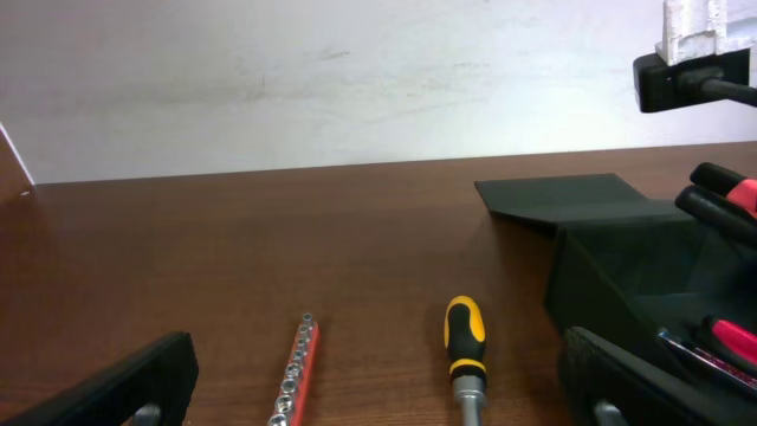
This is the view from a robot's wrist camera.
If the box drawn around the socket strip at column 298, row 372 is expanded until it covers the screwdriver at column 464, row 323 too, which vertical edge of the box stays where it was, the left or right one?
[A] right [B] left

B

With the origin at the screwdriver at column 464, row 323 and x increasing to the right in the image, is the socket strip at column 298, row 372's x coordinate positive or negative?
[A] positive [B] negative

B

